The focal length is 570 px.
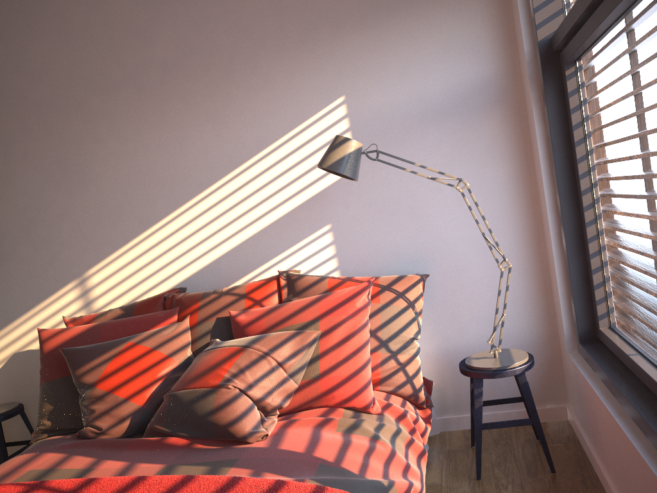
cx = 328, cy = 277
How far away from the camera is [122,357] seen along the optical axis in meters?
2.63

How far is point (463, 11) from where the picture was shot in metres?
2.78

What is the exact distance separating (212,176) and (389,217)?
102cm

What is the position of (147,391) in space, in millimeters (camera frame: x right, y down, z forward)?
(-801, 504, 2511)

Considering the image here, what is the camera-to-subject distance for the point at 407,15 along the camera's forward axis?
9.31 feet

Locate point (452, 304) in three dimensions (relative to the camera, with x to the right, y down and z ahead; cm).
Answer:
(66, 14, 301)

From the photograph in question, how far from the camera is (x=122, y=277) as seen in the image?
11.1 feet

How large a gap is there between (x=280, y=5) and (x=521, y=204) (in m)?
1.61

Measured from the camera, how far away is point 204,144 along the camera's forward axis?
10.4 feet

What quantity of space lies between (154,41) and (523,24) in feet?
6.33

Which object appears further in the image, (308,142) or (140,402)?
(308,142)

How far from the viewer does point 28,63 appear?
10.8ft

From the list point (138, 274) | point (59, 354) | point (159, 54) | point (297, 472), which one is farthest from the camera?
point (138, 274)

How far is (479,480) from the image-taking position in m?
2.53

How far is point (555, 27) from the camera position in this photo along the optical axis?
8.16ft

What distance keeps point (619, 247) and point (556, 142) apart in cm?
61

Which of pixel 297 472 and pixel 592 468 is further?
pixel 592 468

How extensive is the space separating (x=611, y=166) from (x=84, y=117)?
277 centimetres

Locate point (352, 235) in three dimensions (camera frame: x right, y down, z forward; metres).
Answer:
(0.13, -0.23, 3.06)

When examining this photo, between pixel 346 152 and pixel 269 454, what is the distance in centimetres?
126

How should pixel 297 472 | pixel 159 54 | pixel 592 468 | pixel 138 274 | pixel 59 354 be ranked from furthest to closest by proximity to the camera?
1. pixel 138 274
2. pixel 159 54
3. pixel 59 354
4. pixel 592 468
5. pixel 297 472

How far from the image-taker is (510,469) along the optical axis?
2.57 m
